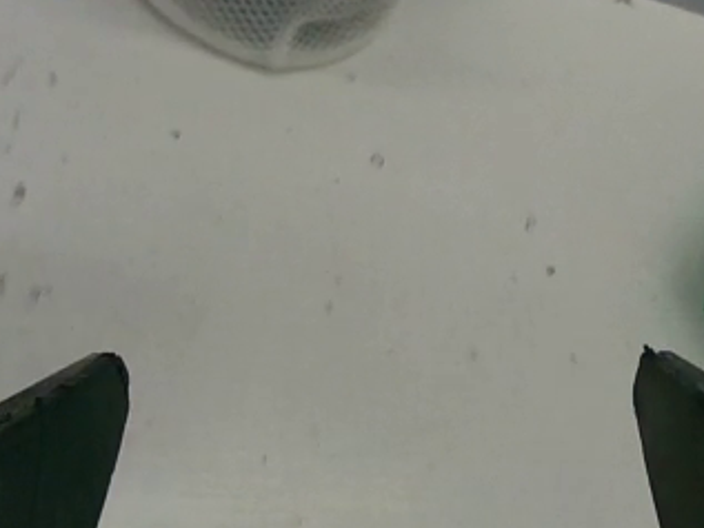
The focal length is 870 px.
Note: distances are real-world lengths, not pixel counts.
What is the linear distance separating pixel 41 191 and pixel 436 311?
0.591 ft

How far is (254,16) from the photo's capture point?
1.295ft

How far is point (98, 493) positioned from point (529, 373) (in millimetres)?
307

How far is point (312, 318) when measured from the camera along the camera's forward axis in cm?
38.6

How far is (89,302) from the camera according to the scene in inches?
13.83

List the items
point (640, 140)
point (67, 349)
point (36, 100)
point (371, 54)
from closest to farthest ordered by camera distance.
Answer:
point (67, 349), point (36, 100), point (371, 54), point (640, 140)

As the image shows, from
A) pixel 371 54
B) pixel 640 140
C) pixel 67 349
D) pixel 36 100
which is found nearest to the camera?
pixel 67 349

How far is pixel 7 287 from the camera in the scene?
34.1cm

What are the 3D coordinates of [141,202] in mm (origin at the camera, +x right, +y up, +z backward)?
(-88, 26, -374)

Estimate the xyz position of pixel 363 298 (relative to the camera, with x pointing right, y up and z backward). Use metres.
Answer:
(0.006, -0.015, -0.399)

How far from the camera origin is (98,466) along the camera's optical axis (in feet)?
0.458

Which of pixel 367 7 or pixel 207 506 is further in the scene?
pixel 367 7

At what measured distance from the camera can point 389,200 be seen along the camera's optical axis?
42.2cm

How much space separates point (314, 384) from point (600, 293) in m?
0.173

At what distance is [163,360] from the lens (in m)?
0.355

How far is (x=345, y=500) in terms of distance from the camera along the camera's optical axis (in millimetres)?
364

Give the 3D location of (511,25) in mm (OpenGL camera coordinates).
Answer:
(94, 141, -498)

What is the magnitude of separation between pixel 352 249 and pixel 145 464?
132mm

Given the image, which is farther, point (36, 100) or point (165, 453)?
point (36, 100)

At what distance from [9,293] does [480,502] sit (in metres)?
0.214

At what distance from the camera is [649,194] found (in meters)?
0.496

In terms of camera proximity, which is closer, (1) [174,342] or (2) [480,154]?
(1) [174,342]

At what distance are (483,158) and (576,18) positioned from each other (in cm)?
13.7
